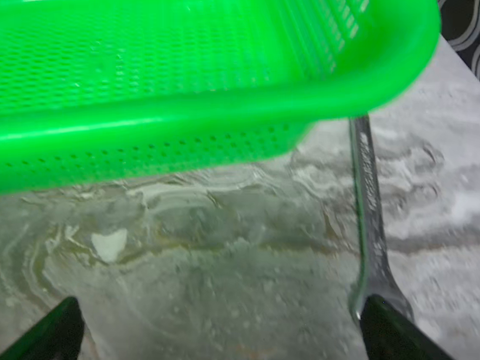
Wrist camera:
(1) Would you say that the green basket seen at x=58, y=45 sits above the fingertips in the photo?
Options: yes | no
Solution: yes
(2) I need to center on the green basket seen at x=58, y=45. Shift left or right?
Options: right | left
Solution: left
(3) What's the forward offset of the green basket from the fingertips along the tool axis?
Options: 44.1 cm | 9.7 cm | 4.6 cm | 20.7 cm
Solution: 20.7 cm
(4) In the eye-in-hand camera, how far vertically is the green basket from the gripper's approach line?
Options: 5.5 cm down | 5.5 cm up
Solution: 5.5 cm up
